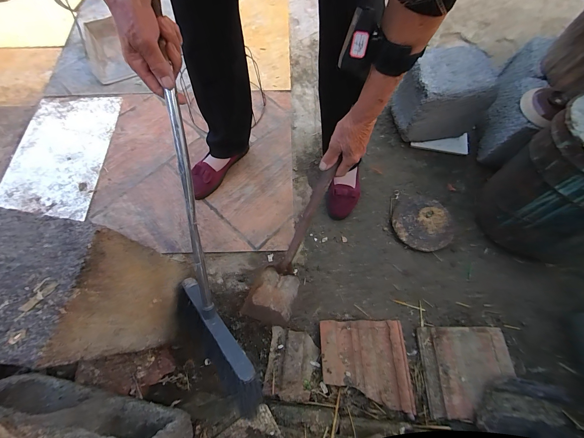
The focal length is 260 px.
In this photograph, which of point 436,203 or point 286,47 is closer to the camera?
point 436,203

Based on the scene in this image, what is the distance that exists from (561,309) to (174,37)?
1044 millimetres

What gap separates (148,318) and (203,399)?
0.781ft

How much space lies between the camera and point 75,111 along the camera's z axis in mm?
892

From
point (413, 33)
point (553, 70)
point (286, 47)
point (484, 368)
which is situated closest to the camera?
point (413, 33)

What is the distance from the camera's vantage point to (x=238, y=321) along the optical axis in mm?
669

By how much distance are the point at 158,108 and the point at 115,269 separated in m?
0.685

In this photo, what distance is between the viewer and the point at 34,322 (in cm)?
31.4

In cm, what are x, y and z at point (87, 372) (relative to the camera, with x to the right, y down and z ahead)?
(-44.9, 33.8, 57.3)

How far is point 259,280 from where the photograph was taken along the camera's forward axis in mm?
617

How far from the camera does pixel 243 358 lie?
477 mm

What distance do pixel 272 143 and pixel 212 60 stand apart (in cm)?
35.5

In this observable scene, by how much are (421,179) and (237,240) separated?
23.60 inches

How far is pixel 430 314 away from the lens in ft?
2.271

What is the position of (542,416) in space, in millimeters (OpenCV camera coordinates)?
(552, 433, 574)

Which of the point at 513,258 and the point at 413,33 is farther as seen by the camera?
the point at 513,258

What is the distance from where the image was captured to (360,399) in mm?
602

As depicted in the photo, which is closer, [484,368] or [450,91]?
[484,368]

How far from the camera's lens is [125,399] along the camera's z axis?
1.758 feet

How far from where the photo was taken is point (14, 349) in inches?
11.92

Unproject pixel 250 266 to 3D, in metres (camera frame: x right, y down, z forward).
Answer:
(-0.113, 0.130, 0.718)

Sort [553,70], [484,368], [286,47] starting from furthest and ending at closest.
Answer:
[286,47] > [553,70] > [484,368]

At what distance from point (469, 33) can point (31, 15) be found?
1.820m
